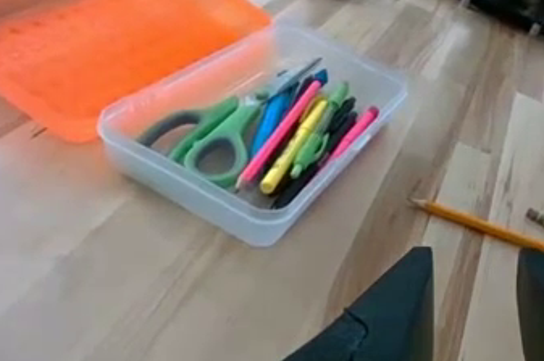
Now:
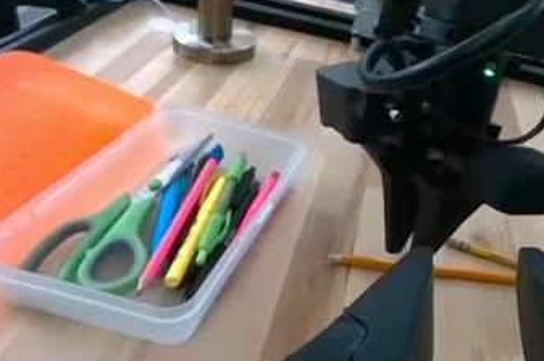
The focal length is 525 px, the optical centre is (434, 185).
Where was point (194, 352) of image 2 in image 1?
[277, 258]
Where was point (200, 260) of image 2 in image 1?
[295, 173]
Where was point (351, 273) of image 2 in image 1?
[430, 220]
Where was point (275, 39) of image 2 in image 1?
out of view
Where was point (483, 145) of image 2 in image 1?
moved
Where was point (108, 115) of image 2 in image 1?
[230, 20]
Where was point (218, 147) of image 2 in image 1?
[324, 71]
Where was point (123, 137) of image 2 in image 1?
[241, 43]
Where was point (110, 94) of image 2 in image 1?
[234, 0]
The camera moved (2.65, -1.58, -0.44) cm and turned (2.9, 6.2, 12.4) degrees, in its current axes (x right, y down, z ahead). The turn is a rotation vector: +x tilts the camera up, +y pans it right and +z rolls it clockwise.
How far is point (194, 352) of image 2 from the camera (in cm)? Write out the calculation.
Match in image 1: (277, 258)
Lens distortion: small
Corrected for the turn = (277, 258) rotated by (-2.9, -6.2, -12.4) degrees = (235, 328)
Disparity in x = 235 − 194 = 41 px
Pixels from centre = 235 − 434 = -199 px
Depth = (focal length × move right − pixels from centre × move ahead) ÷ disparity = (525 × 2.65 − (-199) × (-0.44)) ÷ 41 = (1391.25 − 87.56) ÷ 41 = 1303.69 ÷ 41 = 31.8 cm
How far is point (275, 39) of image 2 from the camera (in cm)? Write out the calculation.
Match in image 1: out of view, so can't triangulate
Estimated depth ≈ 71.6 cm
